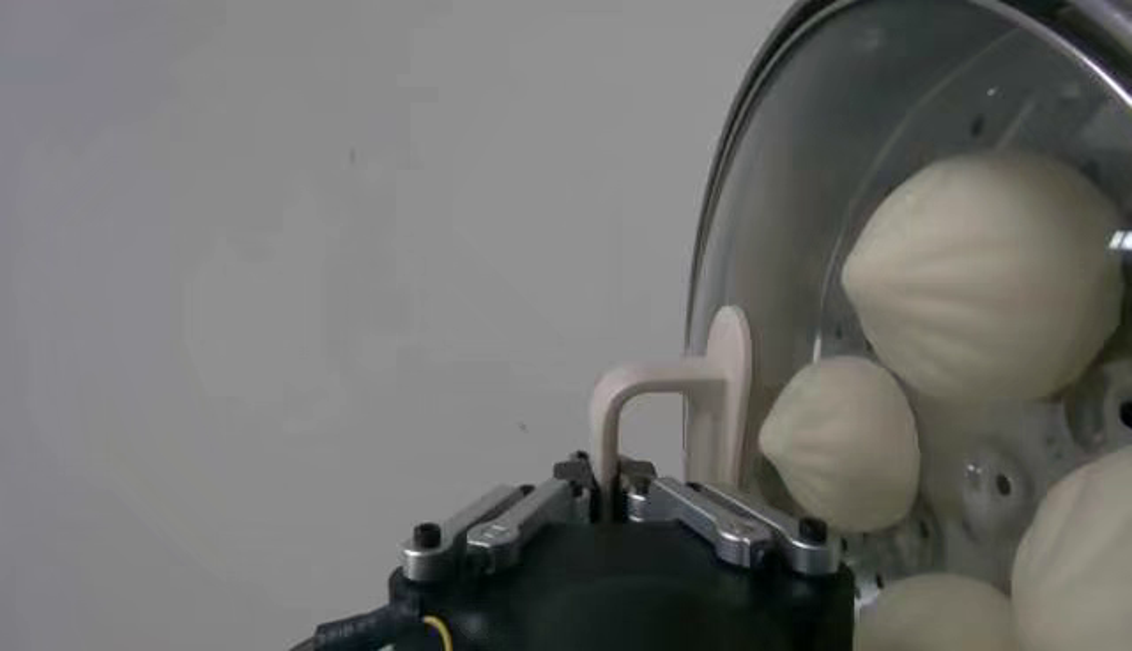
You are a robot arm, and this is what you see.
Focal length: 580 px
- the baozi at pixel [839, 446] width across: 60 millimetres
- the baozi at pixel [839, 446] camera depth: 236 millimetres
